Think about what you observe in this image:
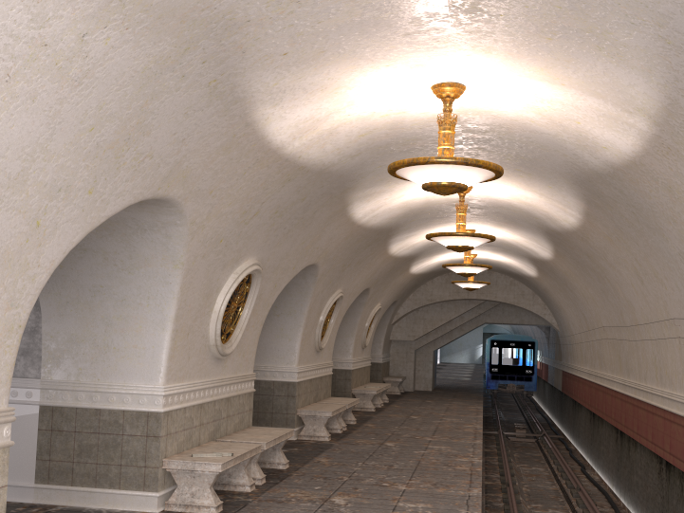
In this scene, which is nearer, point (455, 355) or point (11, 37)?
point (11, 37)

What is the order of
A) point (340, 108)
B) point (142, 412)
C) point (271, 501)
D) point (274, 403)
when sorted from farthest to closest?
point (274, 403) > point (271, 501) > point (142, 412) > point (340, 108)

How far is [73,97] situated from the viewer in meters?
4.90

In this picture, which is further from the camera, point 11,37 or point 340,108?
point 340,108

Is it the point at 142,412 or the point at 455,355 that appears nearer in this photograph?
the point at 142,412

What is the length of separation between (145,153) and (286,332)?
840 centimetres

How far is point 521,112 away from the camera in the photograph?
788 centimetres

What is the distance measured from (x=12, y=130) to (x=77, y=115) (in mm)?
481

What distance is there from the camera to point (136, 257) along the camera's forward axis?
802cm

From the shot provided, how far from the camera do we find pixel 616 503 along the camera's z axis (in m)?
14.8

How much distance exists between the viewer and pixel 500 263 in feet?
74.9

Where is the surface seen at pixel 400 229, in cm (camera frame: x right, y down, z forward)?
(106, -47, 1514)

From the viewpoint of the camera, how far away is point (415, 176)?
722 centimetres

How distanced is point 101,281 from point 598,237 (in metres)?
6.88

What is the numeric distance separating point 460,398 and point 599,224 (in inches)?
597

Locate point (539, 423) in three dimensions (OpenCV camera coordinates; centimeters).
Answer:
(637, 539, 2683)

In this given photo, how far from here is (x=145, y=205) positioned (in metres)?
7.22

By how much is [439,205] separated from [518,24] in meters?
7.96

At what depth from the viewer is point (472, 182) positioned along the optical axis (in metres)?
7.24

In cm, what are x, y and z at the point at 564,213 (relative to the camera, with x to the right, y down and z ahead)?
(315, -60, 1185)

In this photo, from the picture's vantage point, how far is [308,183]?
9356mm

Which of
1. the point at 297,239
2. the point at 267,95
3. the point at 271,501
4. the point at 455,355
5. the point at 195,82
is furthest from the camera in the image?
the point at 455,355

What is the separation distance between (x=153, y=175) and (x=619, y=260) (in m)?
7.50
